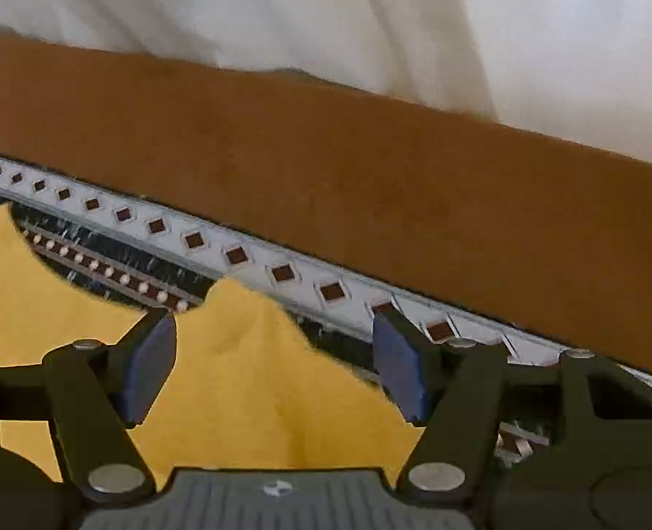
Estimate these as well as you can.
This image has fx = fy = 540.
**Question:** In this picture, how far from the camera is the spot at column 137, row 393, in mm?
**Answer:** 90 mm

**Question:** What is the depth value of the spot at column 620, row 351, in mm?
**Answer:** 186 mm

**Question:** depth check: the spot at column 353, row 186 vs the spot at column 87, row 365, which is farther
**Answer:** the spot at column 353, row 186

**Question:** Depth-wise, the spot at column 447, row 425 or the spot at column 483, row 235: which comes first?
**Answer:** the spot at column 447, row 425

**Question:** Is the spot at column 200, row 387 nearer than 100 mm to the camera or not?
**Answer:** nope

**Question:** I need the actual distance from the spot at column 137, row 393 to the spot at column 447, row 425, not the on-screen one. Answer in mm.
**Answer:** 52 mm

